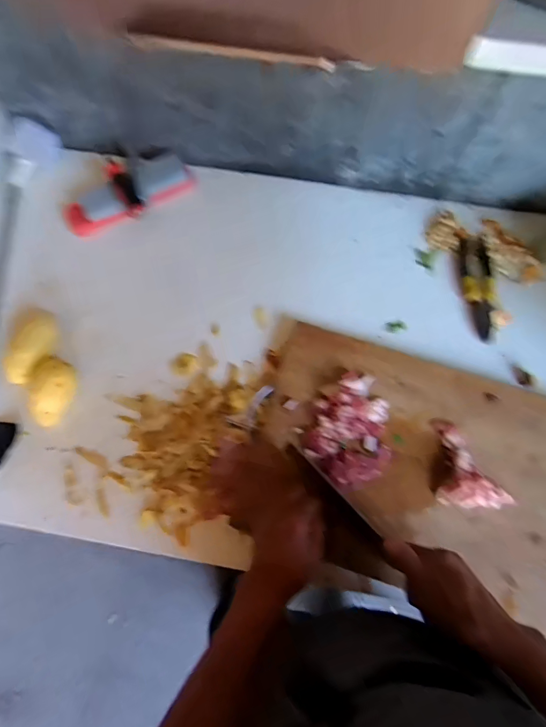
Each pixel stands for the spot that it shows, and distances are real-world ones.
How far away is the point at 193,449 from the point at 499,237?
2.212 ft

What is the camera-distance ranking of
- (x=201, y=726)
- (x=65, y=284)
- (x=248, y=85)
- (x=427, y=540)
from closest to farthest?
(x=201, y=726) → (x=427, y=540) → (x=248, y=85) → (x=65, y=284)

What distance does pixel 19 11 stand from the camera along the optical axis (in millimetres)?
609

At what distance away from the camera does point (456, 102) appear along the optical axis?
0.630 metres

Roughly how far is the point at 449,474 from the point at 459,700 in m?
0.323

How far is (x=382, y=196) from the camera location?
805 millimetres

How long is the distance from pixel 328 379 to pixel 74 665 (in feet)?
4.241

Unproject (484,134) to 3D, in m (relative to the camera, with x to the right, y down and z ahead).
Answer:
(0.329, -0.359, 0.667)

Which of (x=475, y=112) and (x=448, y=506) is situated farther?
(x=475, y=112)

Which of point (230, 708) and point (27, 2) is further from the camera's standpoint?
point (27, 2)

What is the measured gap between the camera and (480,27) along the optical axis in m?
0.267

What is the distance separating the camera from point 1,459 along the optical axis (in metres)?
0.572

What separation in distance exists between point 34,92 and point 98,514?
0.725 metres

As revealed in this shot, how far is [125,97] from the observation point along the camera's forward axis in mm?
678

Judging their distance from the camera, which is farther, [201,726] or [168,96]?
[168,96]

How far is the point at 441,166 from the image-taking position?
0.747 m

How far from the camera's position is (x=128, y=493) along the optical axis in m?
0.563

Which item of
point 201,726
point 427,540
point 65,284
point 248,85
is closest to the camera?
point 201,726

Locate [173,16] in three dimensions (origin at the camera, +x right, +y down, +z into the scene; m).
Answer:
(-0.076, -0.260, 0.308)

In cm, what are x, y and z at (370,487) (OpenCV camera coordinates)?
(13.6, 17.8, 57.0)

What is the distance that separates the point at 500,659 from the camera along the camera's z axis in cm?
37.6

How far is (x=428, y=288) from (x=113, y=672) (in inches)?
55.49

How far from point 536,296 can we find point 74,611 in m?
1.518
